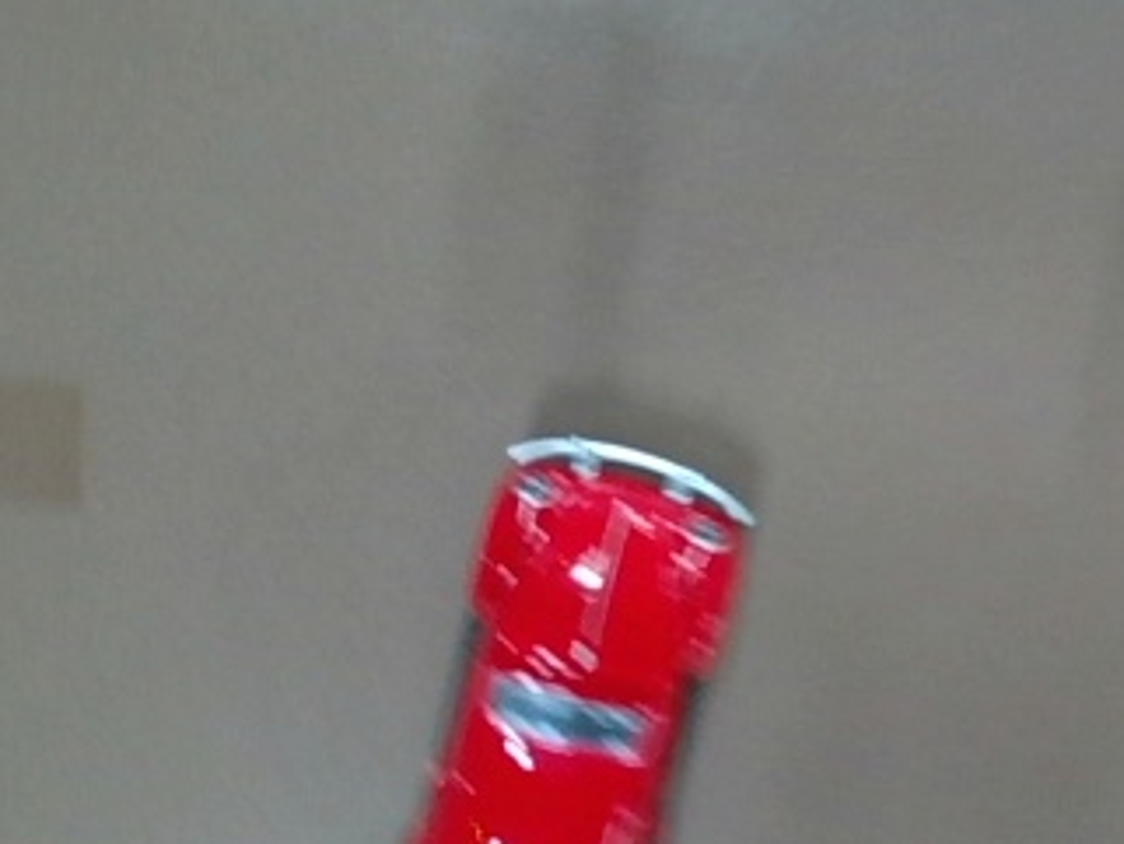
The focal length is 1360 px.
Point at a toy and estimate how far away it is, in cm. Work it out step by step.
Location: (569, 751)
Endpoints: (454, 722), (671, 776)
Size in the image = sqrt((671 - 454)**2 + (776 - 722)**2) = 224 px
Physical size ~ 3.9 cm
Depth = focal length * physical size / size in the image = 1360 * 3.9 / 224 = 23.7 cm
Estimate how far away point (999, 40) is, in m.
0.236
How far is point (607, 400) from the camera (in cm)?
24.6
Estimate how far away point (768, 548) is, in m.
0.251
